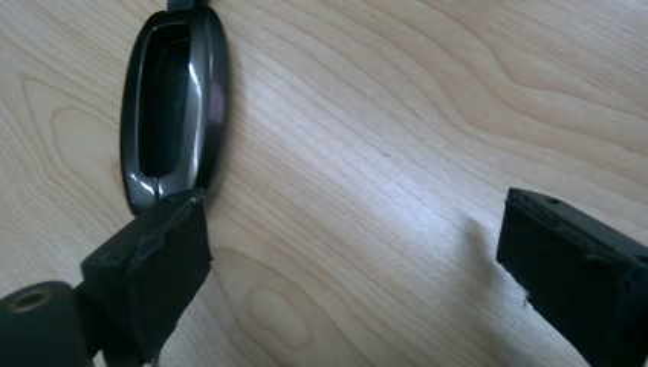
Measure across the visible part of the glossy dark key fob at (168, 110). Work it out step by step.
Real size ≈ 3.8 cm
Opposite edges: (123, 110), (226, 110)
Size in pixels = 226 − 123 = 103 px
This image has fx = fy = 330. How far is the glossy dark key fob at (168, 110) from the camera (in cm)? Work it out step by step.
Distance = focal length × real size ÷ size in pixels = 330 × 3.8 ÷ 103 = 12.2 cm
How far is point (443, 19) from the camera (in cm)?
13.9
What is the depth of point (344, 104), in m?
0.132
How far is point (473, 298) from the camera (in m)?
0.107
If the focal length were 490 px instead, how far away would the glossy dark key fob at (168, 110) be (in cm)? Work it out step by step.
Distance = focal length × real size ÷ size in pixels = 490 × 3.8 ÷ 103 = 18.1 cm
